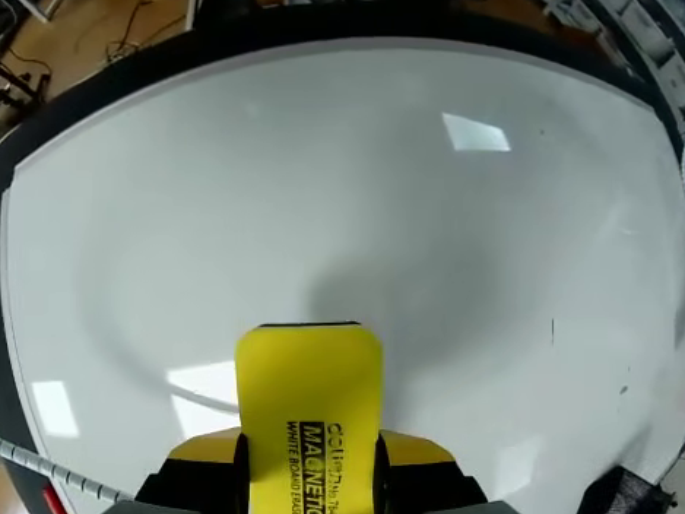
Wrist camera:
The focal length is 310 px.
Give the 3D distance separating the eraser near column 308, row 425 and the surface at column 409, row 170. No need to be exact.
6 inches.
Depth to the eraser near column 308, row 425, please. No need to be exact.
3 inches.
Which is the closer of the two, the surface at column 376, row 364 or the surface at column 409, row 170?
The surface at column 376, row 364.
